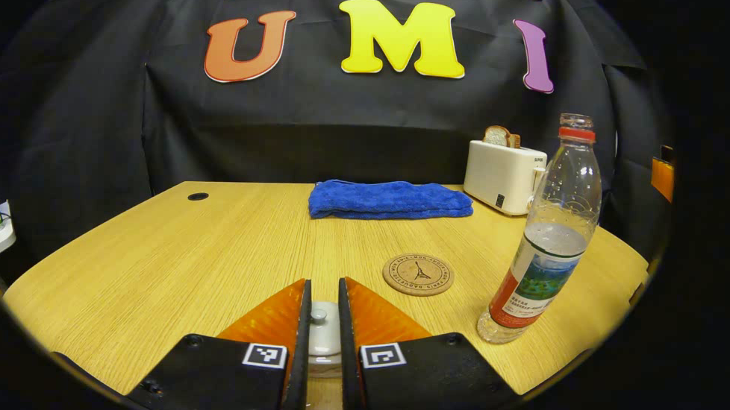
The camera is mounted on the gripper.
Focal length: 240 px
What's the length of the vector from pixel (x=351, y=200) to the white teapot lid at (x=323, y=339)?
Approximately 14.4 inches.
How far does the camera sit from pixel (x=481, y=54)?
Approximately 19.3 inches.
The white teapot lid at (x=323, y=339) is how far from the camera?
Approximately 3.7 inches.
